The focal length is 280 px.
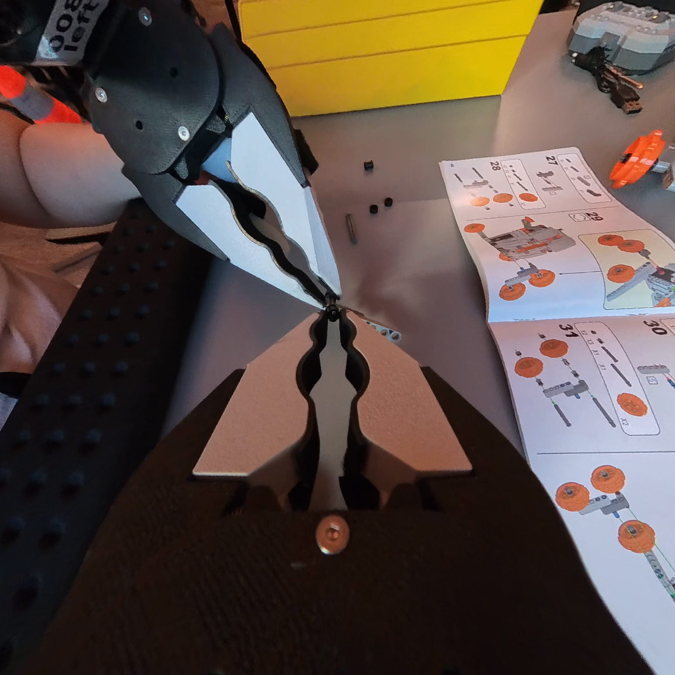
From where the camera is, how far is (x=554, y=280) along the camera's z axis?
187mm

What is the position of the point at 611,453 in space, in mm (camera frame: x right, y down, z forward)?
(145, 61, 150)

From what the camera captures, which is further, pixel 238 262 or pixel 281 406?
pixel 238 262

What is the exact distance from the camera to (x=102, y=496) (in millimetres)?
149

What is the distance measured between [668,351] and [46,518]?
1.164 feet

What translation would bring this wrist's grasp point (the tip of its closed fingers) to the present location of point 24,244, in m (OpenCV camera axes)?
(-1.481, -0.425, 1.188)

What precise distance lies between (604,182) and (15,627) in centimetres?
47.1

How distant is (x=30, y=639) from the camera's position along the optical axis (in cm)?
12.3

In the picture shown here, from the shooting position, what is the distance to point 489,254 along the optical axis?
0.666ft

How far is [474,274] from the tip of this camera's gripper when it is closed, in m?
0.128

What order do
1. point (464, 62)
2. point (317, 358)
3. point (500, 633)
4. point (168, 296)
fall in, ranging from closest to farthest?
point (500, 633) → point (317, 358) → point (168, 296) → point (464, 62)

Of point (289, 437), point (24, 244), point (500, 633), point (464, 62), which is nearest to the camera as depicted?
point (500, 633)

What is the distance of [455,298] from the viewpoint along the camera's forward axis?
0.207 metres

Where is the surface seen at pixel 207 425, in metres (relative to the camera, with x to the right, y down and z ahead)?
(-0.034, 0.023, 0.075)

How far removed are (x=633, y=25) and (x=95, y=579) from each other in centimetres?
56.6

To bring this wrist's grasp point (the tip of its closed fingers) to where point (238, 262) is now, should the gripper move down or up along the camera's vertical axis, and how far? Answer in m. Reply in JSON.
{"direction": "up", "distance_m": 0.031}

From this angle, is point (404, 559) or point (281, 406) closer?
point (404, 559)

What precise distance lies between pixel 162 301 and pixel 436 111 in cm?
35.4

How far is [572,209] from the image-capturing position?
22.7cm

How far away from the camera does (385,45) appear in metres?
0.283

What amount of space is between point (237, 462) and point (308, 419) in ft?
0.066

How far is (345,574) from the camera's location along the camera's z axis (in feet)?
0.149

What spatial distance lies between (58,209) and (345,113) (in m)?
0.328

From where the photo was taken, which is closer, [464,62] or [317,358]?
[317,358]

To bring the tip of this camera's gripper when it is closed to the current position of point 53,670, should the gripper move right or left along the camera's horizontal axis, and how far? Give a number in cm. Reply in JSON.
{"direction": "left", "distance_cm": 3.8}

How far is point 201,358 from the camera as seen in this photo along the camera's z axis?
20.5 centimetres

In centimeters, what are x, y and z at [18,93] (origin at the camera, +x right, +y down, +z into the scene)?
(-83.4, -63.7, 73.9)
